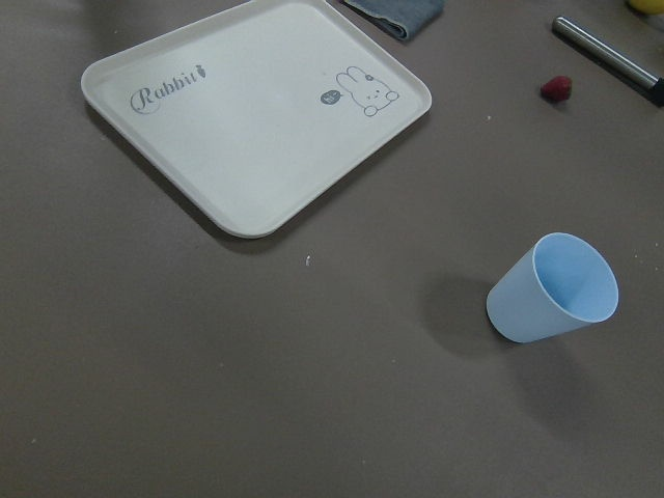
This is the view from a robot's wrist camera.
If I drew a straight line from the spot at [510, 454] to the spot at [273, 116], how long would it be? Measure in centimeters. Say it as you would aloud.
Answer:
Thirty-six centimetres.
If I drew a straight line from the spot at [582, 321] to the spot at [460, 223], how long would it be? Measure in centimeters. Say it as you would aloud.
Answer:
Sixteen centimetres.
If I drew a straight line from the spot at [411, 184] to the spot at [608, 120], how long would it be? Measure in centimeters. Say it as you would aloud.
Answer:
Thirty-five centimetres.
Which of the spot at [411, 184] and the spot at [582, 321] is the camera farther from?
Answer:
The spot at [411, 184].
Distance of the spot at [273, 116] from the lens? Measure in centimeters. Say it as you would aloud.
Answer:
Forty-seven centimetres.
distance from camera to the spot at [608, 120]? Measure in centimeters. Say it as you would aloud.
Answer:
Sixty-five centimetres.
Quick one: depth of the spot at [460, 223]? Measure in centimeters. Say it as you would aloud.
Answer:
Forty-seven centimetres.
